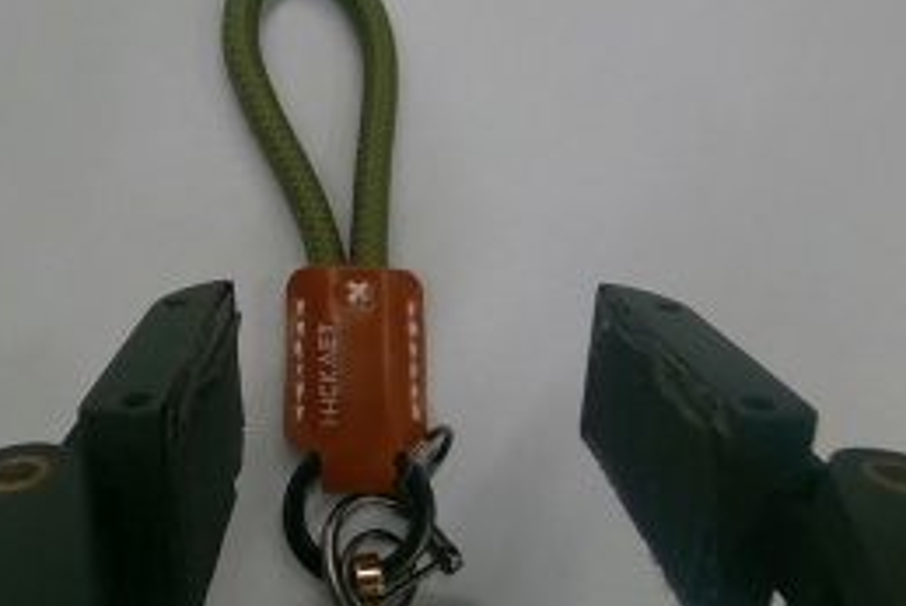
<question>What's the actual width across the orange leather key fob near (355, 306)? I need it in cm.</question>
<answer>2.4 cm.</answer>
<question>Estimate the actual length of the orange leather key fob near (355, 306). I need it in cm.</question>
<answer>3.9 cm.</answer>
